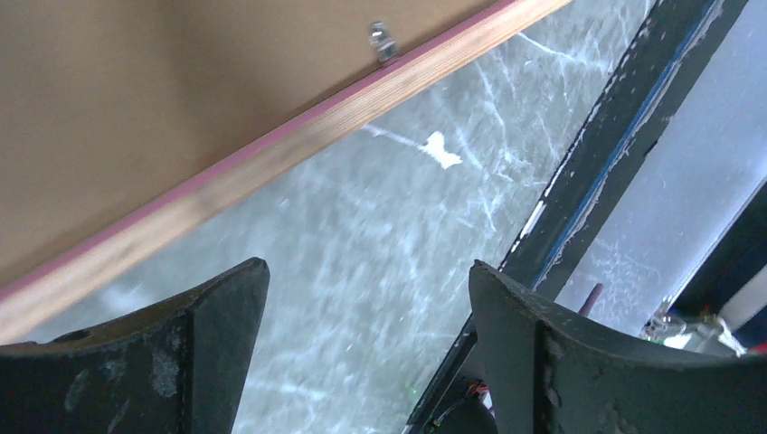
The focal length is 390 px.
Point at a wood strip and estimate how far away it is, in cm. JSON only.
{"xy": [43, 293], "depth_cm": 14.6}
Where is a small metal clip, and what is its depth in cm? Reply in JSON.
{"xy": [382, 42], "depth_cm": 17.2}
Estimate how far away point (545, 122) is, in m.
0.270
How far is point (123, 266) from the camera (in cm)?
15.4
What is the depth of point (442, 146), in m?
0.232
